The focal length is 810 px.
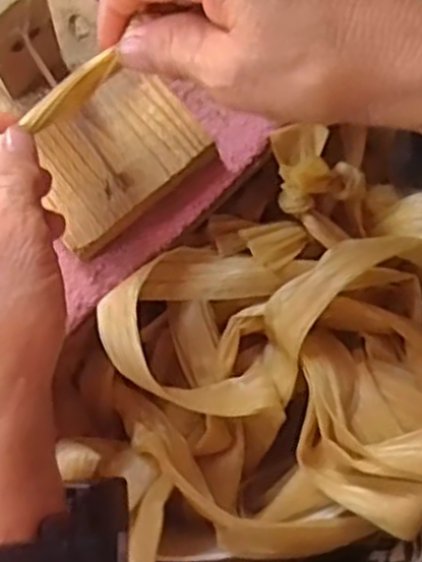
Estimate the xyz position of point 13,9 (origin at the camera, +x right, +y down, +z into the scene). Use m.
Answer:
(-0.076, -0.104, 0.305)

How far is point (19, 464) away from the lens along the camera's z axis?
0.900ft

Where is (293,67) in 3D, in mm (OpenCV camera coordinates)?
(28, -73, 279)

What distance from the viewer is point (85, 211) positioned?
0.39m

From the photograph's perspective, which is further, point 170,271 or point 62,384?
point 62,384

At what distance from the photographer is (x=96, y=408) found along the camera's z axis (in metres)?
0.47

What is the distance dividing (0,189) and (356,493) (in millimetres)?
216

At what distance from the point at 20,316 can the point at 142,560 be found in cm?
17.8

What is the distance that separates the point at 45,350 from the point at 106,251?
13.0 cm

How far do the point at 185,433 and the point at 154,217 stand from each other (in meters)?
0.12

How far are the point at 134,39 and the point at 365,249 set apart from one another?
16.5cm

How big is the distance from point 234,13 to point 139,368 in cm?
17.4

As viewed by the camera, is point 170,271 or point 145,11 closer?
point 145,11

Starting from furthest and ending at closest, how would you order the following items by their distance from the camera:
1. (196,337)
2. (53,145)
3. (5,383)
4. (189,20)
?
1. (196,337)
2. (53,145)
3. (189,20)
4. (5,383)

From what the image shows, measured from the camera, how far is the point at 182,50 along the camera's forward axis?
0.31m

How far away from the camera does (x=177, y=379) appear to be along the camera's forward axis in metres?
0.46

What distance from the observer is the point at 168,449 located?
42.5cm

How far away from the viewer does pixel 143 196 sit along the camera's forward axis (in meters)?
0.40

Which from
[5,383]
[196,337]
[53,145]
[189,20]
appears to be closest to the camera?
[5,383]

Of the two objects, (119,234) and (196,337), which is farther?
(196,337)

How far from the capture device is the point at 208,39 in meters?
0.30

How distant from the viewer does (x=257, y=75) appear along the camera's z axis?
28.5cm

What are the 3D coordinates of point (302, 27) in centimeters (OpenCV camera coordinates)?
(3.0, -8.5, 27.2)
